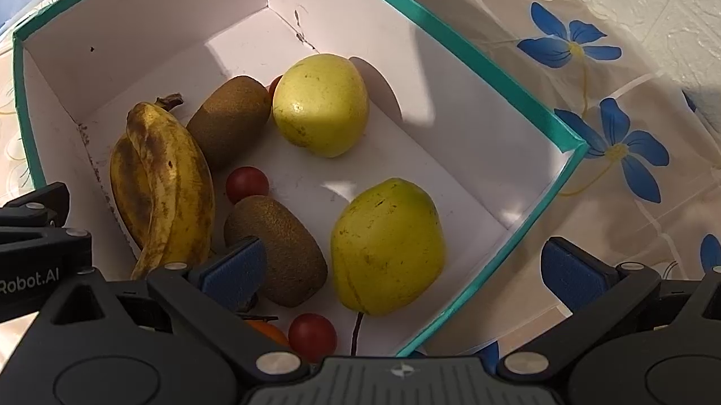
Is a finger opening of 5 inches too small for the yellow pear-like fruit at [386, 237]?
no
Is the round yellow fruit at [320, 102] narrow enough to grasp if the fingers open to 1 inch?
no
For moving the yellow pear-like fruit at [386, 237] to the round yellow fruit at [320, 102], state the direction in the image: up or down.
up
